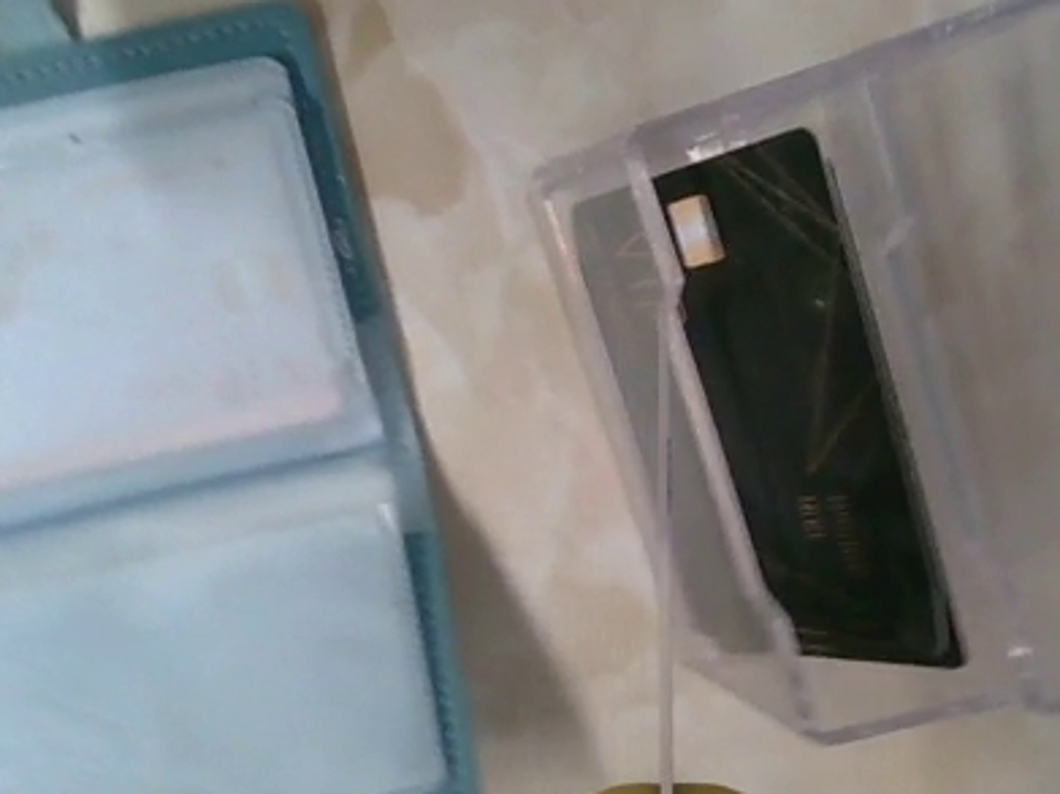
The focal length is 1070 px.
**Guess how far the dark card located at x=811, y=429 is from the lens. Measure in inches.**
6.8 in

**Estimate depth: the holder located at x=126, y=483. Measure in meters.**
0.196 m

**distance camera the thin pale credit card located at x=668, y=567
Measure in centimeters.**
21.2 cm

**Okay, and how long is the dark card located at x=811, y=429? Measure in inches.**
3.5 in

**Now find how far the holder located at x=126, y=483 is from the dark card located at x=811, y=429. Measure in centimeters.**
12.6 cm

